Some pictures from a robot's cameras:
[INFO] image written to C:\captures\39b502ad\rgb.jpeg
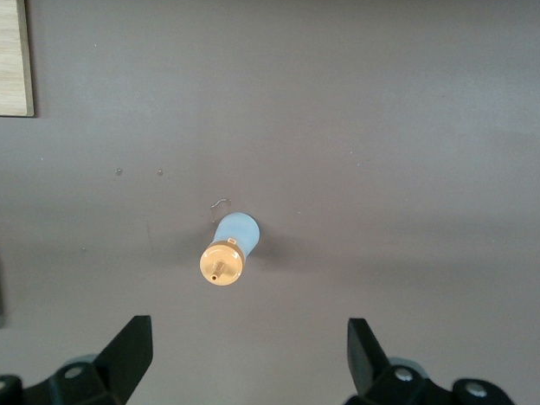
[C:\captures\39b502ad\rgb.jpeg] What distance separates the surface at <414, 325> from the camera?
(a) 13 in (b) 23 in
(b) 23 in
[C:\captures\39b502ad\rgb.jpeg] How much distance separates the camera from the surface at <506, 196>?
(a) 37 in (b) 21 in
(b) 21 in
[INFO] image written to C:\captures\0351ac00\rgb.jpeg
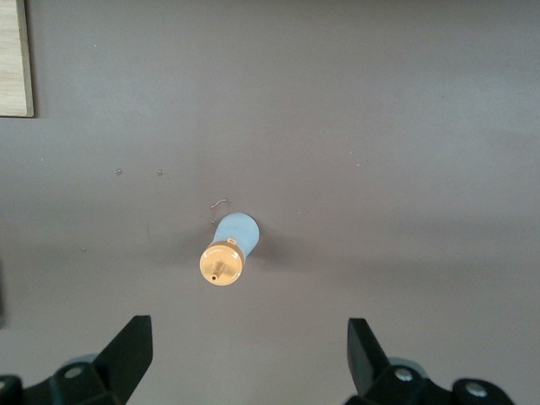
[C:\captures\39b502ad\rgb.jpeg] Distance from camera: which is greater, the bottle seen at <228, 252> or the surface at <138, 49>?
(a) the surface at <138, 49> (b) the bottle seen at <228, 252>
(a) the surface at <138, 49>
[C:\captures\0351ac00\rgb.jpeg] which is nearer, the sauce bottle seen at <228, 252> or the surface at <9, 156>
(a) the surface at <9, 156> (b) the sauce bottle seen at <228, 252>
(b) the sauce bottle seen at <228, 252>
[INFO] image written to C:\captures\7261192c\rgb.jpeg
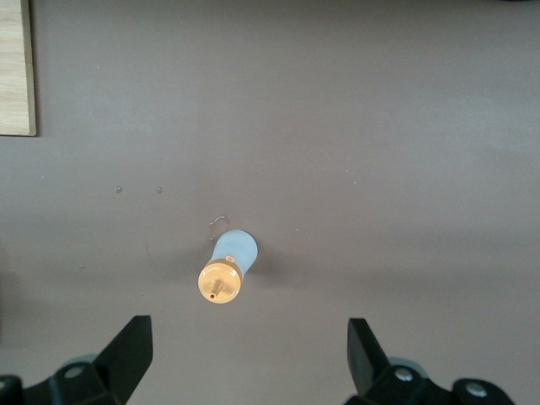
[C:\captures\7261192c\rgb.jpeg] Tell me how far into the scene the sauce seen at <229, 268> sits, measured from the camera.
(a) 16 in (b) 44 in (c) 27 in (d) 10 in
(a) 16 in
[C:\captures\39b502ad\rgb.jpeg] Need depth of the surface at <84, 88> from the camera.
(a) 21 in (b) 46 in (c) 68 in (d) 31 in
(a) 21 in
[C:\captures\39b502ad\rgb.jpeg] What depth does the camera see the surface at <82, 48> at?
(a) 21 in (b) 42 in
(a) 21 in
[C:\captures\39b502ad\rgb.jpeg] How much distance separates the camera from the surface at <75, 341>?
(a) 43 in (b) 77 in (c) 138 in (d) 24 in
(d) 24 in
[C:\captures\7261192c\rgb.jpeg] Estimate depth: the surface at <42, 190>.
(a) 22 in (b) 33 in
(a) 22 in
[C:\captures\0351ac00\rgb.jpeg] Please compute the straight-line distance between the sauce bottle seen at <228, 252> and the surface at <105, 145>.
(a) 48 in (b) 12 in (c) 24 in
(b) 12 in
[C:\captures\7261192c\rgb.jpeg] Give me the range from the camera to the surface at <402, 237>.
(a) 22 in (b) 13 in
(a) 22 in
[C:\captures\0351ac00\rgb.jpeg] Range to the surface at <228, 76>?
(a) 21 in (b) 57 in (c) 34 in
(a) 21 in
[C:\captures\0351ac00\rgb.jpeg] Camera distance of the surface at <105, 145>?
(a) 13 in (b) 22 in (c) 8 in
(b) 22 in
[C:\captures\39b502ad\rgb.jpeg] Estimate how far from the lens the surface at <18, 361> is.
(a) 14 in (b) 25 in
(b) 25 in
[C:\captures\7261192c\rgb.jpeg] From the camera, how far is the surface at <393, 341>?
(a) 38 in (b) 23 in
(b) 23 in
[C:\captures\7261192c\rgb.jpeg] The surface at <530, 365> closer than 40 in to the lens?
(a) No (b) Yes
(b) Yes
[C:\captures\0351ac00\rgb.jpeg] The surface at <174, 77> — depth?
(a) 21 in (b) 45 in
(a) 21 in
